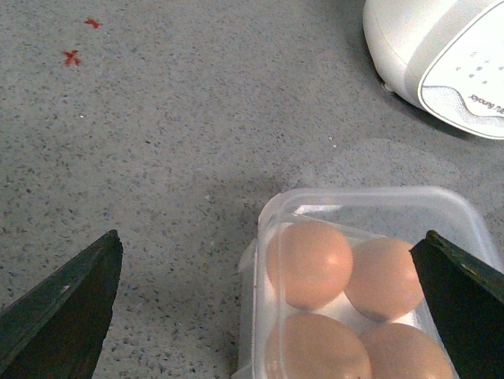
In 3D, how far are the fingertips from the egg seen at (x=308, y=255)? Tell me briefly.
The gap is 0.068 m.
